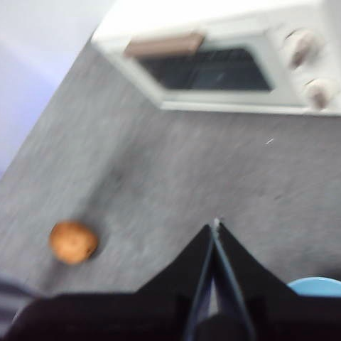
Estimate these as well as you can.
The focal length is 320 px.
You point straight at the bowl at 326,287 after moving 4.4 in to the right and 6.2 in down.
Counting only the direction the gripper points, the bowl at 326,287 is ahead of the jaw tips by 5.7 in.
